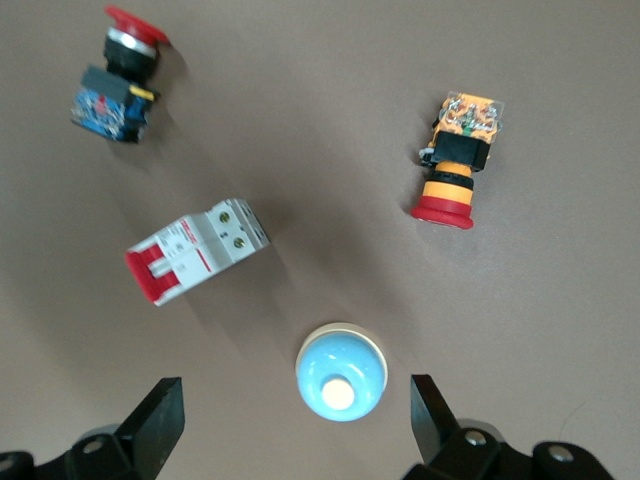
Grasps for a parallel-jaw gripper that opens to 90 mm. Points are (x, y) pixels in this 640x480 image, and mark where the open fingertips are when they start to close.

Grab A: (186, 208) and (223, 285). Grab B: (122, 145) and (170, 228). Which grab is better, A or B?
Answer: A

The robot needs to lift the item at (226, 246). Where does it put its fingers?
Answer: [[180, 206], [228, 288]]

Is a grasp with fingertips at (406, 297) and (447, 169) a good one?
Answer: No

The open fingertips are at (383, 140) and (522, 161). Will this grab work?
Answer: Yes

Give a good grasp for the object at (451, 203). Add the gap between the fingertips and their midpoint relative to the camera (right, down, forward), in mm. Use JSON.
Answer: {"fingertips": [[401, 148], [494, 172]], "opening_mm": 60, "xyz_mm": [80, -51, 245]}

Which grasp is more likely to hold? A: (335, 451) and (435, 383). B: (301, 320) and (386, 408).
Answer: B

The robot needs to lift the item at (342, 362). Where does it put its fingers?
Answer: [[282, 353], [401, 378]]

